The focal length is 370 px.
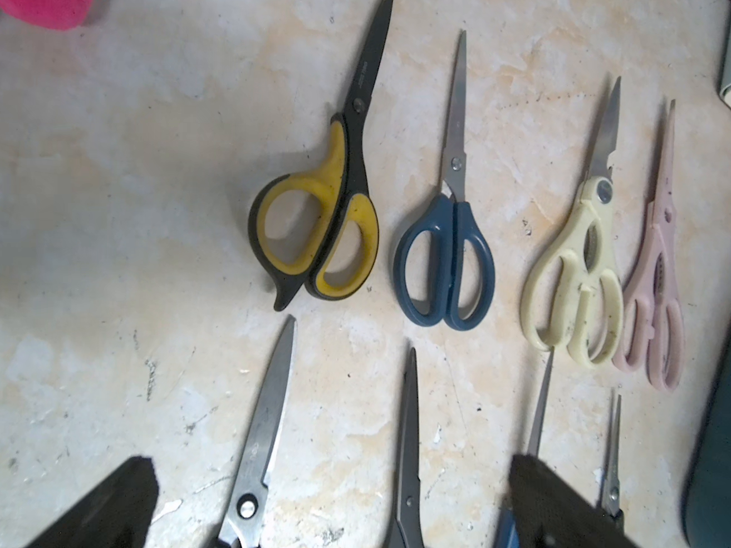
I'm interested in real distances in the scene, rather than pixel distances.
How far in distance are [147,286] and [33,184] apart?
58mm

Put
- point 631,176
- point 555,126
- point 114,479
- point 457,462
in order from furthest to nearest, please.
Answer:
1. point 631,176
2. point 555,126
3. point 457,462
4. point 114,479

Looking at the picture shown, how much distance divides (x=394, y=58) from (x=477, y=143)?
0.07 metres

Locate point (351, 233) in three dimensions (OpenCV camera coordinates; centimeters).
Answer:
(-0.9, -2.0, 19.9)

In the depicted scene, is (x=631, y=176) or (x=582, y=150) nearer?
(x=582, y=150)

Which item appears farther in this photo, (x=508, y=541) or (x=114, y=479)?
(x=508, y=541)

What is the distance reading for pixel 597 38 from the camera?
28.6cm

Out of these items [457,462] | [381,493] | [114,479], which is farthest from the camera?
[457,462]

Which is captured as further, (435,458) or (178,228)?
(435,458)

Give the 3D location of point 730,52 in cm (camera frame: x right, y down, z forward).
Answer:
(31.8, -18.2, 34.7)

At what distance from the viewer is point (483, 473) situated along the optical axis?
23.5cm

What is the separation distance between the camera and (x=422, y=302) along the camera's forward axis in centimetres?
21.8

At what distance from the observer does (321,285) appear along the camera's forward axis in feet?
0.59

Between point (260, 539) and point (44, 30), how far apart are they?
0.23 m

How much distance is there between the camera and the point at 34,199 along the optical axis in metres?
0.14

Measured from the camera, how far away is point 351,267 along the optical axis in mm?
199

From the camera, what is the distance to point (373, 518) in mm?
204

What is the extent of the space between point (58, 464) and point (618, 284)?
32.9cm

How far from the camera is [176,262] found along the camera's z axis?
16.3 cm

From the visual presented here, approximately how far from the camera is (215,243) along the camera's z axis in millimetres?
171

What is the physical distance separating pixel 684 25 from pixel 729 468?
1.096 feet

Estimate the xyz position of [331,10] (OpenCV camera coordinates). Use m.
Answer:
(-0.019, -0.133, 0.196)

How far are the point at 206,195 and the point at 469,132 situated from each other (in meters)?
0.16
